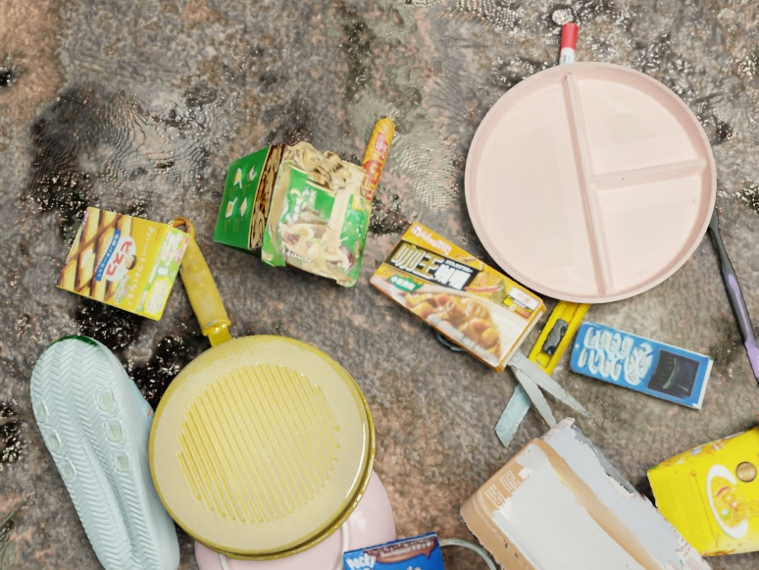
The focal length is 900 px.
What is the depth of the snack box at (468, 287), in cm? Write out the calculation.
Endpoints: (390, 252), (526, 337)
Physical size: about 14.8 cm
Apparent size = sqrt((526 - 390)^2 + (337 - 252)^2) = 160 px
Depth = focal length * physical size / apparent size = 900 * 14.8 / 160 = 83.2 cm
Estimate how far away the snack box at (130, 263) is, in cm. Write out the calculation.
Endpoints: (72, 242), (176, 277)
Physical size: about 10.6 cm
Apparent size = sqrt((176 - 72)^2 + (277 - 242)^2) = 110 px
Depth = focal length * physical size / apparent size = 900 * 10.6 / 110 = 86.7 cm
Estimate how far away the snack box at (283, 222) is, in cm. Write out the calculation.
Endpoints: (224, 185), (368, 226)
Physical size: about 13.9 cm
Apparent size = sqrt((368 - 224)^2 + (226 - 185)^2) = 150 px
Depth = focal length * physical size / apparent size = 900 * 13.9 / 150 = 83.4 cm
